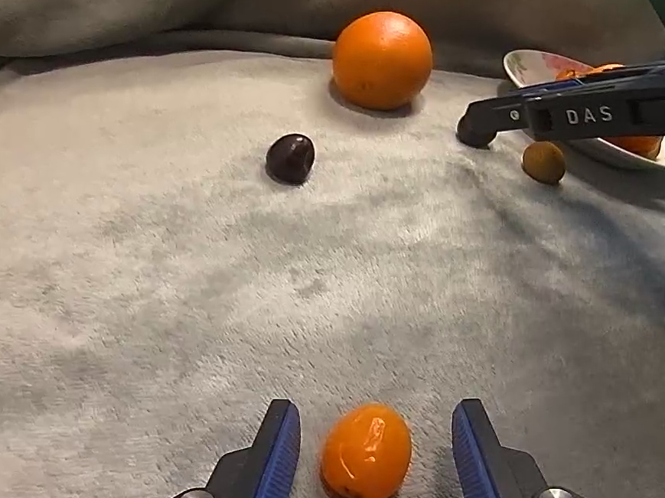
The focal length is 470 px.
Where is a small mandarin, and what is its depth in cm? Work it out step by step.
Pixel: (366, 454)
Edge pixels: (325, 440), (408, 470)
Apparent size = √((408 − 325)² + (470 − 440)²) = 88 px
True size ≈ 2.3 cm
Distance from the camera = focal length × true size ÷ apparent size = 470 × 2.3 ÷ 88 = 12.3 cm
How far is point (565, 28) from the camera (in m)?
0.354
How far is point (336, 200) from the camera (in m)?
0.213
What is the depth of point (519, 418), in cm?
14.9
